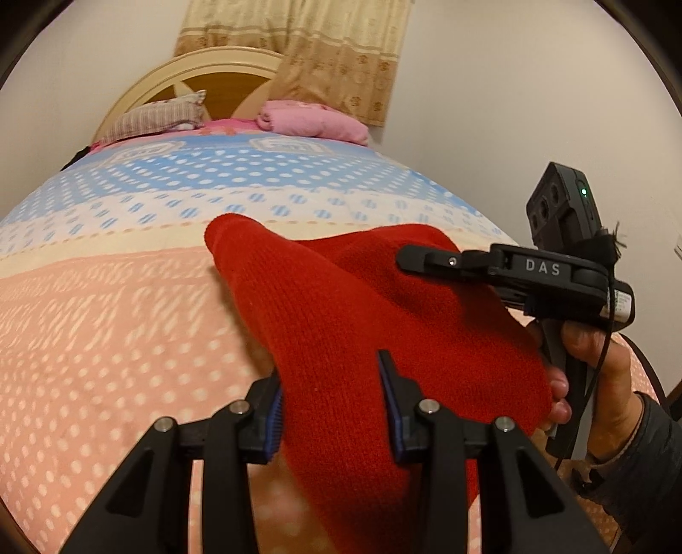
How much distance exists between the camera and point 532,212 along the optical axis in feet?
0.575

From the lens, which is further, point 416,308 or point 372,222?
point 372,222

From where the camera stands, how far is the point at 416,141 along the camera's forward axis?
1.813 m

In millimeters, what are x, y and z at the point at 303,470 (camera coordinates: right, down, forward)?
(-11, 67, 80)

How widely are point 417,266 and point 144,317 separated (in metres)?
0.237

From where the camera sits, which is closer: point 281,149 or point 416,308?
point 416,308

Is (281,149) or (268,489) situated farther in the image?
(281,149)

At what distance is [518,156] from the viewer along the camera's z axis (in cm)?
107.1

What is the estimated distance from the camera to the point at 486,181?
1.348m

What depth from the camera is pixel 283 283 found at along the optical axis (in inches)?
4.92

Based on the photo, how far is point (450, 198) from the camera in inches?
29.33

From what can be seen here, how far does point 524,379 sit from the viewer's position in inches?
4.67

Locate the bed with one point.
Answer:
[106, 323]

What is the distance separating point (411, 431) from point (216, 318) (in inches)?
7.74

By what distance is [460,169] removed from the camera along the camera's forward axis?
1.509 meters

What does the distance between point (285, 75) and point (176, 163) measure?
1185 millimetres

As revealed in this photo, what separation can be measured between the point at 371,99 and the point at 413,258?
73.41 inches

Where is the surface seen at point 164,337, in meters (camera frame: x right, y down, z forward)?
(-0.144, 0.040, 0.188)
